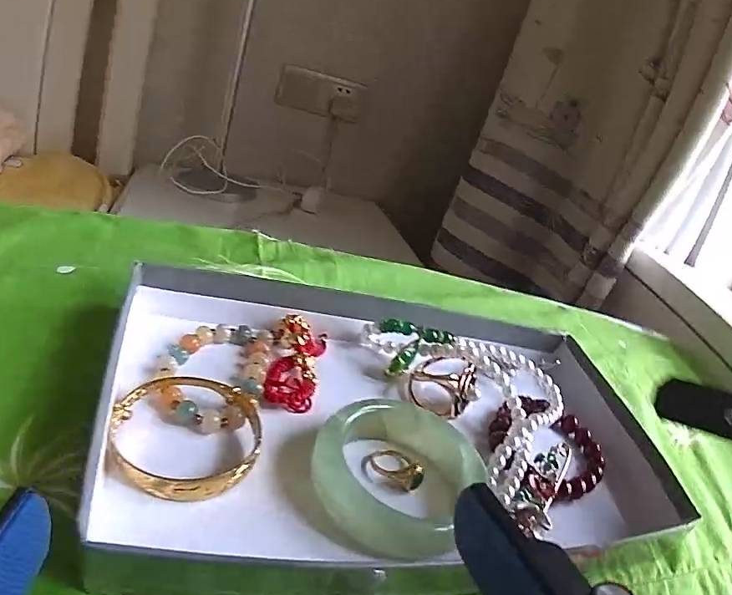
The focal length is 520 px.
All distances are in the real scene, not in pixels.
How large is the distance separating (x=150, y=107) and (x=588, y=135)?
0.801m

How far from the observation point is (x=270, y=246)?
38.3 centimetres

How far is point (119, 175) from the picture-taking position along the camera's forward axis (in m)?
0.906

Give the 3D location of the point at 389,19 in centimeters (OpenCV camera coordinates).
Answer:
(7.5, -56.5, 94.8)

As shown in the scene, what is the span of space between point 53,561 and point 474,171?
86.1 centimetres

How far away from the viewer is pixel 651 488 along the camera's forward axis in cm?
25.2

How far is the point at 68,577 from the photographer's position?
123 millimetres

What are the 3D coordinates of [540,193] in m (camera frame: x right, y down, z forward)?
(0.296, -0.175, 0.819)

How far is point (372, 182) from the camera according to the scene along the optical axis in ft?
3.634

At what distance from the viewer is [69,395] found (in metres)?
0.190

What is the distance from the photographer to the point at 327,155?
1.044 m

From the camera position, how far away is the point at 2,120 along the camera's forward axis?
0.742 meters

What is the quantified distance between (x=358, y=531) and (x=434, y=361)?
13.0 cm

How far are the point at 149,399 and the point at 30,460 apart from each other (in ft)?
0.193

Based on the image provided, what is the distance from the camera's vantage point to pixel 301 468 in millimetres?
201

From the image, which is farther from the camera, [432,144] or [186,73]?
[432,144]

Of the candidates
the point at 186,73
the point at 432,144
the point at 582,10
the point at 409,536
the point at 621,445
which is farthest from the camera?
the point at 432,144

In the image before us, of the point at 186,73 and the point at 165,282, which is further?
the point at 186,73

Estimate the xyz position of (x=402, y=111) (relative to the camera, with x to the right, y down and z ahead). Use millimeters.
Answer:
(90, -393, 1049)

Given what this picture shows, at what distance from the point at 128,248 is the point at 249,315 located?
113mm

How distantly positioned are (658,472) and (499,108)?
73.5 cm

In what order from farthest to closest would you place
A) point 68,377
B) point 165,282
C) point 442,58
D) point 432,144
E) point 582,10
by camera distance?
point 432,144 > point 442,58 > point 582,10 > point 165,282 > point 68,377

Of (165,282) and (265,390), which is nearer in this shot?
(265,390)
